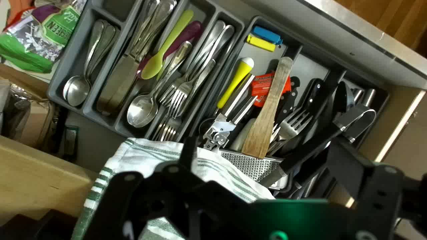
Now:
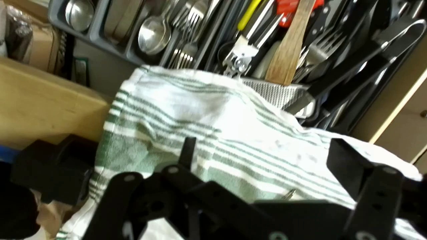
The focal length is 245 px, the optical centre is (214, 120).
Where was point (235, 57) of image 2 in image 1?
[214, 132]
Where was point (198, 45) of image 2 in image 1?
[181, 120]
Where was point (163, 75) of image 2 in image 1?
[148, 147]
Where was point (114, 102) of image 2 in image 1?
[97, 179]
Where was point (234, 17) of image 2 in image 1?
[215, 97]
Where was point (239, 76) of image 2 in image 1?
[218, 148]
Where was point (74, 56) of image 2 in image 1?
[66, 126]
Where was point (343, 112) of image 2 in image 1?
[315, 184]
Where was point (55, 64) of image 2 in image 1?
[47, 133]
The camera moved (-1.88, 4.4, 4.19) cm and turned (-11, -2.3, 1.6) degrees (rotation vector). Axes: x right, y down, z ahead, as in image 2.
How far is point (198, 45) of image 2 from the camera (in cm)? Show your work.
In image 1: (181, 120)
Lens distortion: small
With the camera's turn undone = (181, 120) rotated by (11, 2.3, -1.6) degrees = (190, 73)
Disparity in y = 73 - 45 = 28 px
Pixels from centre = 73 - 120 = -47 px
Depth = (focal length * move down - pixels from centre * move ahead) / disparity = (245 * 4.4 - (-47) * 4.19) / 28 = (1078 - (-196.93)) / 28 = 1274.93 / 28 = 45.5 cm
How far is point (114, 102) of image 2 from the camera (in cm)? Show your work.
In image 1: (97, 179)
Lens distortion: small
With the camera's turn undone = (97, 179) rotated by (11, 2.3, -1.6) degrees = (113, 133)
Disparity in y = 133 - 102 = 31 px
Pixels from centre = 133 - 120 = 13 px
Depth = (focal length * move down - pixels from centre * move ahead) / disparity = (245 * 4.4 - 13 * 4.19) / 31 = (1078 - 54.47) / 31 = 1023.53 / 31 = 33.0 cm
